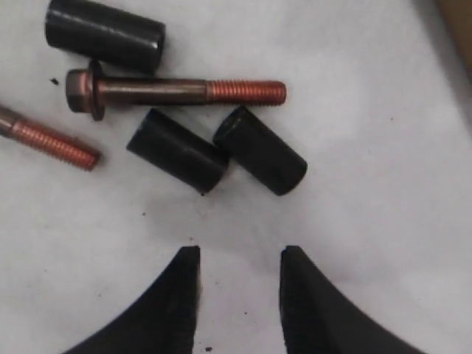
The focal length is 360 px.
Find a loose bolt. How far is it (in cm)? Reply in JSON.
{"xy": [174, 89], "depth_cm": 12.7}
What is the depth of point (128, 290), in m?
0.167
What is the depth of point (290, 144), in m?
0.150
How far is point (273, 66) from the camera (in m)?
0.138
